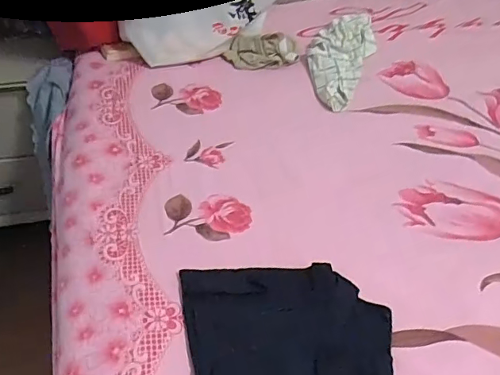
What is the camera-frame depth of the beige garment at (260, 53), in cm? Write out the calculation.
Opposite edges: (221, 54), (297, 49)
True size across the view ≈ 15.5 cm
Size in the image = √((297 - 221)² + (54 - 49)²) = 76 px
Focal length ≈ 480 px
Depth = focal length × true size / size in the image = 480 × 15.5 / 76 = 97.9 cm
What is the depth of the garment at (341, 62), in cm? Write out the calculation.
Opposite edges: (368, 14), (323, 105)
True size across the view ≈ 21.1 cm
Size in the image = √((368 - 323)² + (105 - 14)²) = 102 px
Depth = focal length × true size / size in the image = 480 × 21.1 / 102 = 99.3 cm
